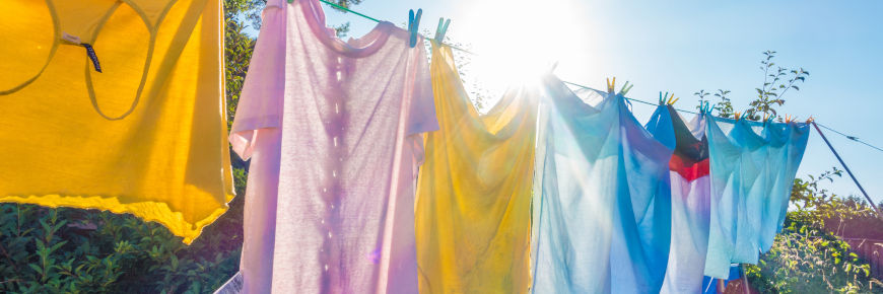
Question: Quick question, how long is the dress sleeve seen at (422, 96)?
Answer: 0.23 m

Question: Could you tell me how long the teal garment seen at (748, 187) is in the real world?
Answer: 0.63 m

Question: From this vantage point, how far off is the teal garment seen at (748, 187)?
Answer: 2.11 m

